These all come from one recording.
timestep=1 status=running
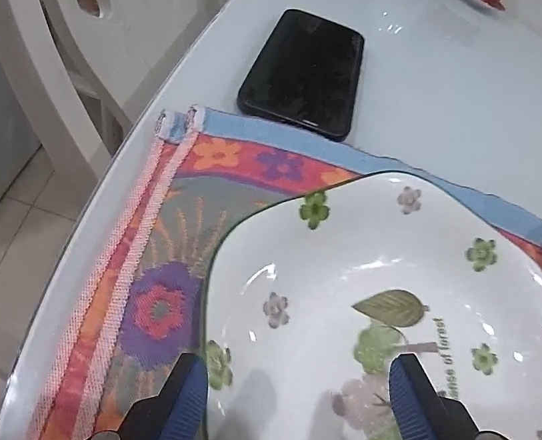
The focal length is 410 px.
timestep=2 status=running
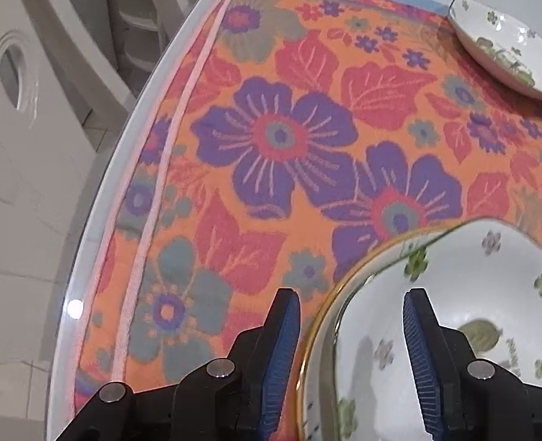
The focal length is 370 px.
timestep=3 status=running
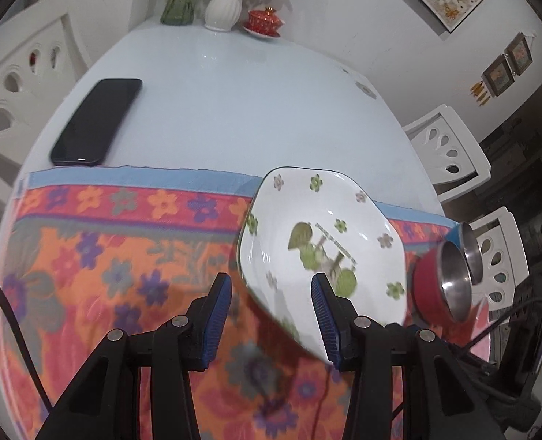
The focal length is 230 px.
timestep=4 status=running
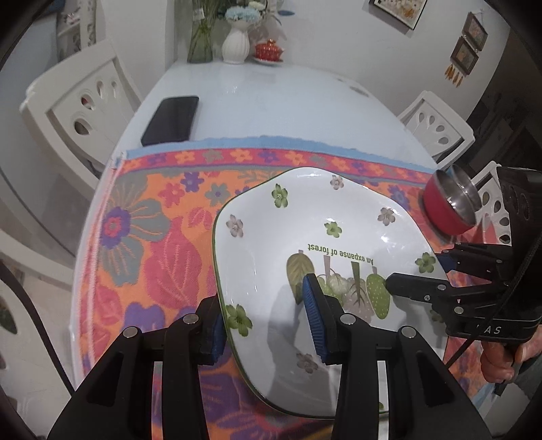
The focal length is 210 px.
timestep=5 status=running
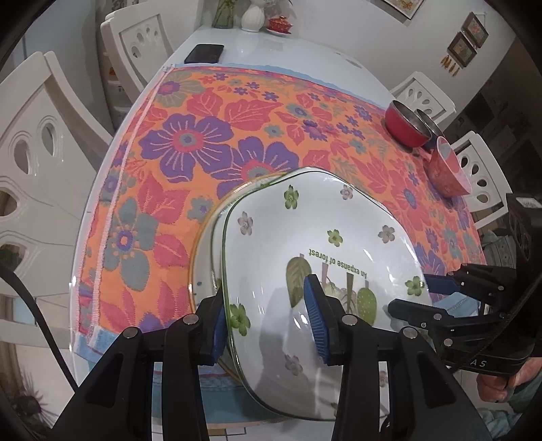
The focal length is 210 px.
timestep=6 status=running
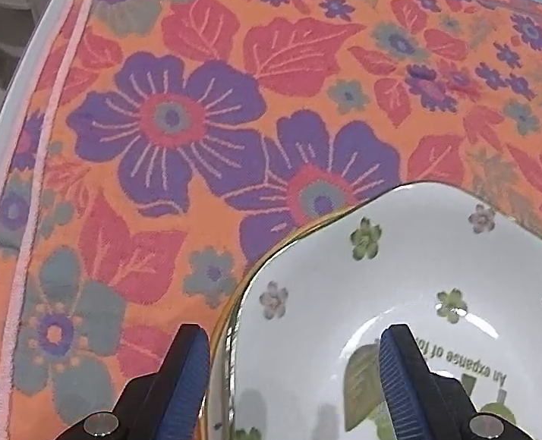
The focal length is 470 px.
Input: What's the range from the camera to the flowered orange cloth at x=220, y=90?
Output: About 274 mm.
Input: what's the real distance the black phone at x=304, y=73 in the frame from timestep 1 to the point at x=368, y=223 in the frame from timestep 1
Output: About 148 mm apart.
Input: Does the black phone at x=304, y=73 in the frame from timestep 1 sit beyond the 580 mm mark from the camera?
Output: No.
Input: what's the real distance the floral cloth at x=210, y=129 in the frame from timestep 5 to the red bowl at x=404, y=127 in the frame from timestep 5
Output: It comes to 367 mm.
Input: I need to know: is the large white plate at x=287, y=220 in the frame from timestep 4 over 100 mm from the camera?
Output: Yes.
